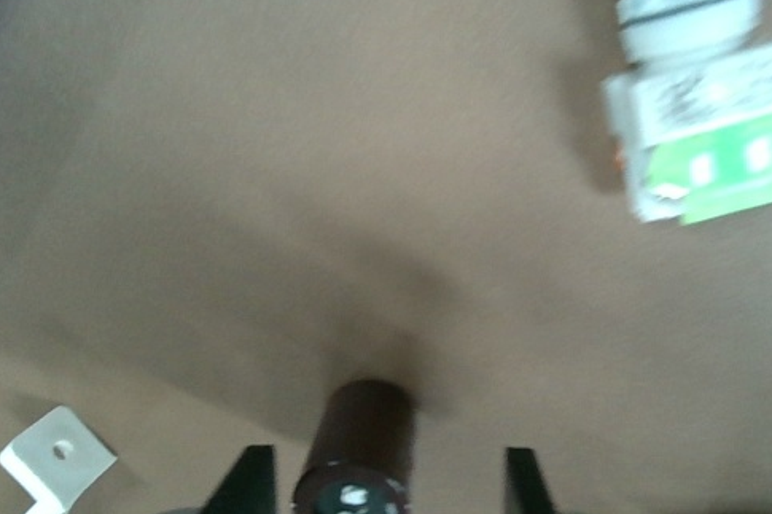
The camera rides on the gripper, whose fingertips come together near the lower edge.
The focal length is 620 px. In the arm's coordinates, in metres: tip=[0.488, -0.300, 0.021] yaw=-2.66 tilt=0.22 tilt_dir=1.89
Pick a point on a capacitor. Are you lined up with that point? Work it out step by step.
Capacitor: pixel (358, 470)
Going straight down, the gripper lands at: (388, 499)
Offset right in the picture ≈ -0.006 m
Offset up in the picture ≈ 0.015 m
Picture right, in the arm's axes = (cos(yaw), sin(yaw)) = (cos(-2.66), sin(-2.66)) = (-0.886, -0.463)
Picture up, in the arm's axes = (-sin(yaw), cos(yaw)) = (0.463, -0.886)
Move = offset right × picture right + offset up × picture up = -0.006 × (-0.886, -0.463) + 0.015 × (0.463, -0.886) = (0.012, -0.011) m
Target = tip + move = (0.488, -0.300) + (0.012, -0.011) = (0.500, -0.311) m
Distance to move = √(0.012² + (-0.011)²) = 0.016 m
Lined up (within 0.02 m)? 0.016 < 0.02, so yes
